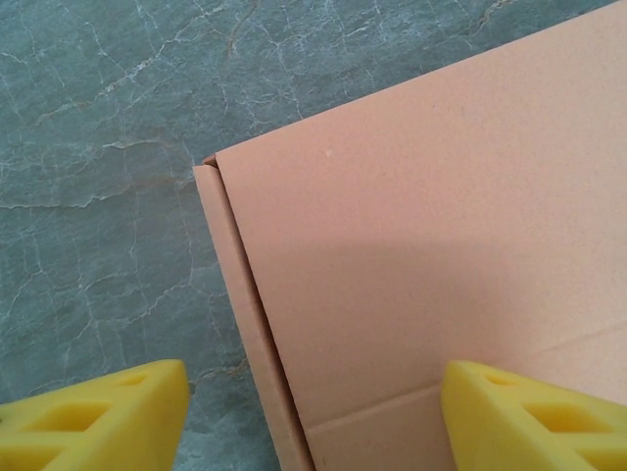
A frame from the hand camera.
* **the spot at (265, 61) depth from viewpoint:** 15.5 cm.
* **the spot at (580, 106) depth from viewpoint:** 9.4 cm.
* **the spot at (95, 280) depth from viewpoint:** 14.9 cm.
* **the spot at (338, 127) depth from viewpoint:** 9.8 cm.
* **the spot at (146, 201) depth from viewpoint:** 15.2 cm.
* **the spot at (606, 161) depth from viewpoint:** 9.3 cm.
